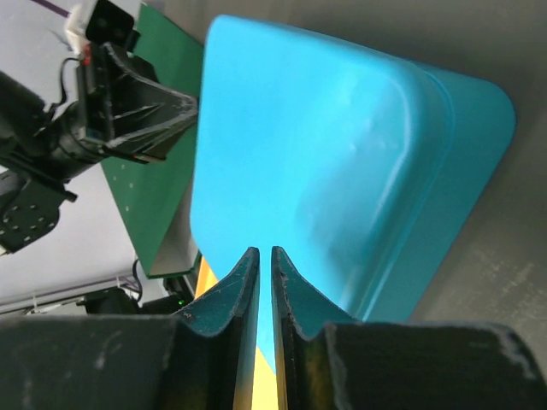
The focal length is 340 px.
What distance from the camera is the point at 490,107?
129 millimetres

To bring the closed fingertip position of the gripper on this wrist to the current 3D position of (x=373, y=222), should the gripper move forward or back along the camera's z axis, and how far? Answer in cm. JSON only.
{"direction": "back", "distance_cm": 2.2}

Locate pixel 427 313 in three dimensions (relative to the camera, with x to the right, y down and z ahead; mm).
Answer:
(88, 61, 191)

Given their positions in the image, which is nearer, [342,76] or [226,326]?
[226,326]

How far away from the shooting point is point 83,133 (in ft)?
0.87

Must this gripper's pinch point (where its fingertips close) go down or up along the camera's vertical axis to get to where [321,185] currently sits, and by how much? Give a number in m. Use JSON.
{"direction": "up", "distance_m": 0.030}

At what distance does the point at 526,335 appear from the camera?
0.15 metres

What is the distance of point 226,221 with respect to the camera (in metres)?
0.24

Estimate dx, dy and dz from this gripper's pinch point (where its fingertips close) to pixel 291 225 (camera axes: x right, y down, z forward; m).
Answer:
(0.013, -0.011, 0.023)

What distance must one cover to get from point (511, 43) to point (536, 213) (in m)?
0.07

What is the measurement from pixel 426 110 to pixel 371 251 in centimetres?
5.5

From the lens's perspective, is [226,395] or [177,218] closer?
[226,395]

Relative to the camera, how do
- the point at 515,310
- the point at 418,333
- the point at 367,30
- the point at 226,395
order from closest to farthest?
the point at 418,333
the point at 226,395
the point at 515,310
the point at 367,30

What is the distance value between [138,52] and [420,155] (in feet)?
1.74

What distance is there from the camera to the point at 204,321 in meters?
0.07

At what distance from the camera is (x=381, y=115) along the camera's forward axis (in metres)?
0.12

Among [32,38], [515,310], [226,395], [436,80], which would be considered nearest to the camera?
[226,395]

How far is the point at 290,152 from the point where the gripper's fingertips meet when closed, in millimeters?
51

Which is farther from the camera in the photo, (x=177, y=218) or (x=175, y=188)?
(x=177, y=218)

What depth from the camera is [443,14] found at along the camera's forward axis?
0.529 feet

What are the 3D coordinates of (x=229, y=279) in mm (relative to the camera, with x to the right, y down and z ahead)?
(-13, 22, 103)

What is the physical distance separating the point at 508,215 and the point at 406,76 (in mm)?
90

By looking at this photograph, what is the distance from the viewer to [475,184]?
5.79 inches

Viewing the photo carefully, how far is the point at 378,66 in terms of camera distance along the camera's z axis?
11.5 cm

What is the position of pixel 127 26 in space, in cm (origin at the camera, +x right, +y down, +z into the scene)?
(-14.4, -17.8, 32.7)

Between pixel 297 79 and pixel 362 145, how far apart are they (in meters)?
0.05

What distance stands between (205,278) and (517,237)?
0.37 metres
